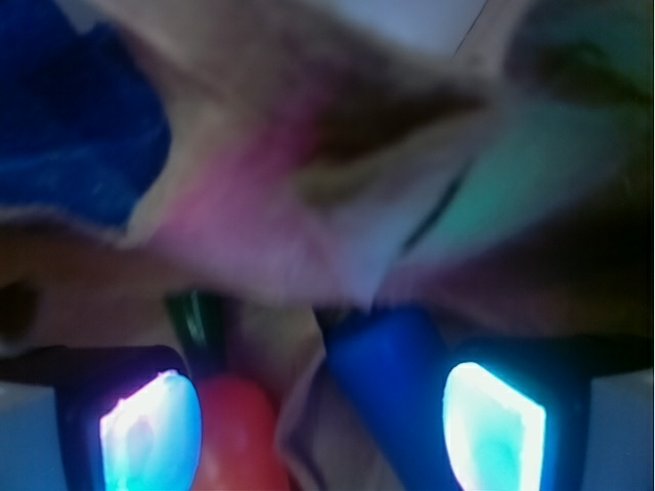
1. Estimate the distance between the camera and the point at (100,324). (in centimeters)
11.0
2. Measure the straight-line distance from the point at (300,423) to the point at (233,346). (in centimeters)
3.4
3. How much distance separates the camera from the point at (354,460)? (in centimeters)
11.0
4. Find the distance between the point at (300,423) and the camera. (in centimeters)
10.9
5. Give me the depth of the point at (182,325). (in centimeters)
11.3
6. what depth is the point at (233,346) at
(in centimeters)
11.5
